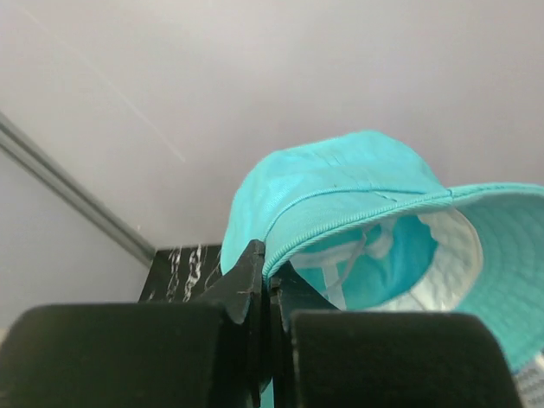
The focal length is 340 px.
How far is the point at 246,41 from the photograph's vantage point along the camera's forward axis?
13.85 inches

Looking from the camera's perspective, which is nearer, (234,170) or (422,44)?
(422,44)

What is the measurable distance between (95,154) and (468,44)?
0.508 m

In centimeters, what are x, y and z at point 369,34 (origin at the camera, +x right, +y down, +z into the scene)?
(9.7, -16.9, 33.2)

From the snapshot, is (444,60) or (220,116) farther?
(220,116)

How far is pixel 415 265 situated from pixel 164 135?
0.375 metres

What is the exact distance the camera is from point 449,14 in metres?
0.311

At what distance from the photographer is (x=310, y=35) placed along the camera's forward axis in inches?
13.38

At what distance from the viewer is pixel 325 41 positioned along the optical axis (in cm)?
34.4

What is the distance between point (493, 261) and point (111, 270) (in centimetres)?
64.2

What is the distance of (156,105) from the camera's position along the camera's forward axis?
1.412 feet

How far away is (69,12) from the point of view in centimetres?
34.6

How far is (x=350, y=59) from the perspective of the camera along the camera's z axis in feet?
1.165

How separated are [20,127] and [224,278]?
0.545m

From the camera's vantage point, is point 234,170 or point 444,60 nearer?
point 444,60

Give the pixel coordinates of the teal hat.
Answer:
(342, 181)

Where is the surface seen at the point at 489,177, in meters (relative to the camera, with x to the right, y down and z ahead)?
(0.306, -0.037, 0.469)

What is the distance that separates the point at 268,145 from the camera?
0.465 metres
